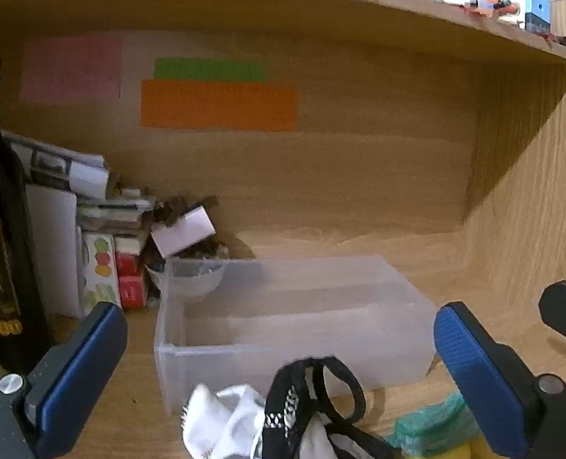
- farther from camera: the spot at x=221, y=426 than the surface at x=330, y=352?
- no
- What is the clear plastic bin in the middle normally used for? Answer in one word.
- Storage
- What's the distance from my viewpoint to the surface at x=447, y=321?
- about 101 mm
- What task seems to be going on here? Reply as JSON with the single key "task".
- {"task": "picking up fabric items and putting them into a bin"}
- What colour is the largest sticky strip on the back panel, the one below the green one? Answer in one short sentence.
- It is orange.
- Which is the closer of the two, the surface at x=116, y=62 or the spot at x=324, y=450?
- the spot at x=324, y=450
